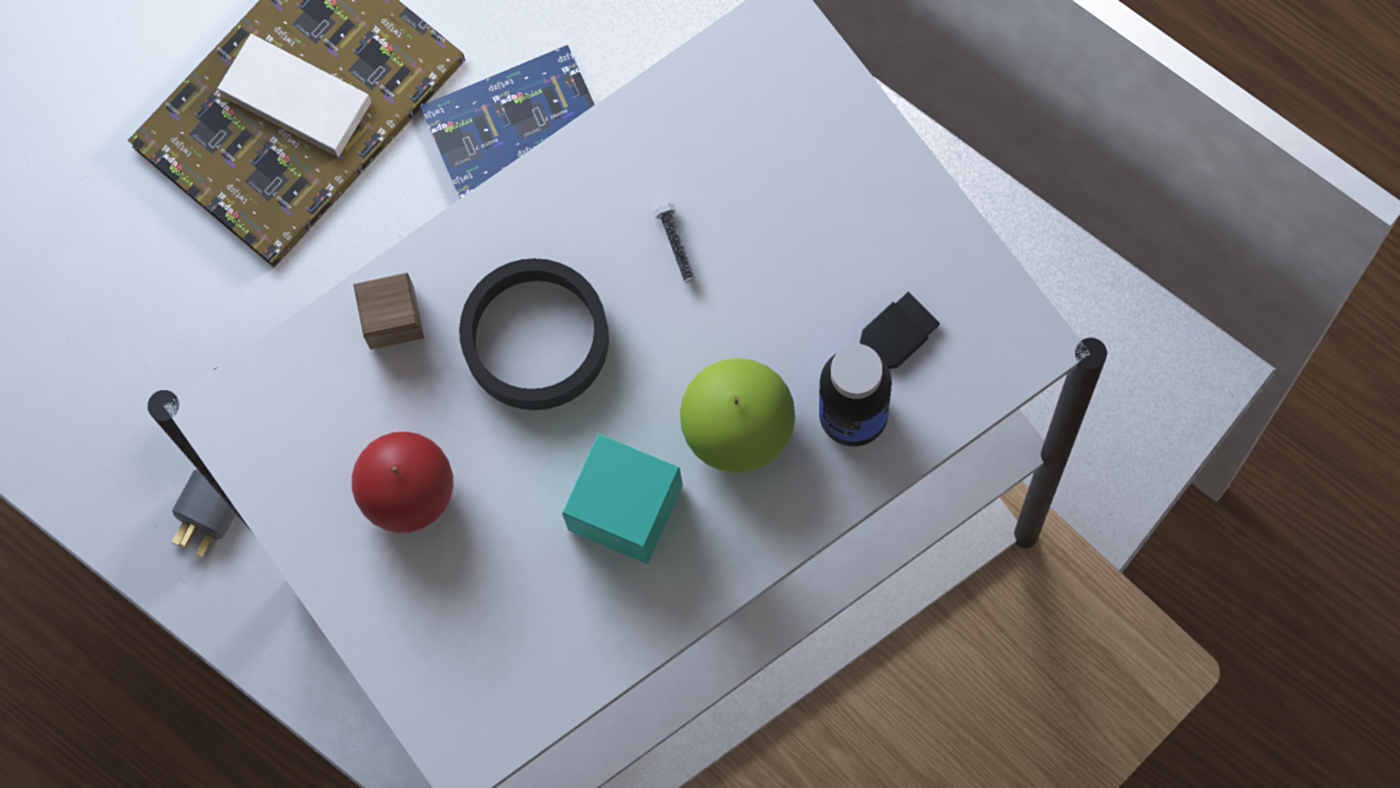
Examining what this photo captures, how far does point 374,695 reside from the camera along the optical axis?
189.0 cm

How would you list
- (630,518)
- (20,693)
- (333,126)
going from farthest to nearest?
(20,693), (333,126), (630,518)

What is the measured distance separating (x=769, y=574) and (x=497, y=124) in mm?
785

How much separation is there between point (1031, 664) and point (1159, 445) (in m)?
0.208

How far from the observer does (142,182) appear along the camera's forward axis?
2.586 meters

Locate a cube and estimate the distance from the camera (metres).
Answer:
(623, 498), 1.860 metres

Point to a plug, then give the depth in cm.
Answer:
[899,330], 192.7 cm

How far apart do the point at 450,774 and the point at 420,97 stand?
85.1cm

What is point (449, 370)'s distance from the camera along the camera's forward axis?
1.939 metres

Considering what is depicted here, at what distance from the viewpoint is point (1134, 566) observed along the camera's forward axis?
3231 mm

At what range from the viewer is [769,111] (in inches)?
77.69

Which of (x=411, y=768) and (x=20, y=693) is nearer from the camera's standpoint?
(x=411, y=768)

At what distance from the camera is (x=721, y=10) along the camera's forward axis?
2.606 m

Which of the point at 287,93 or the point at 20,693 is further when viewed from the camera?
the point at 20,693

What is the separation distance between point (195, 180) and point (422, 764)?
0.833m

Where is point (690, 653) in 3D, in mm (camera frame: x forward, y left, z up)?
(2176, 7, -183)

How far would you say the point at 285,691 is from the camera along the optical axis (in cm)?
247.8

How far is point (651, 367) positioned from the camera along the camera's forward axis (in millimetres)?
1935

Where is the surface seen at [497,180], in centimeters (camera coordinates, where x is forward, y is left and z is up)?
(196.8, 12.9, 13.6)
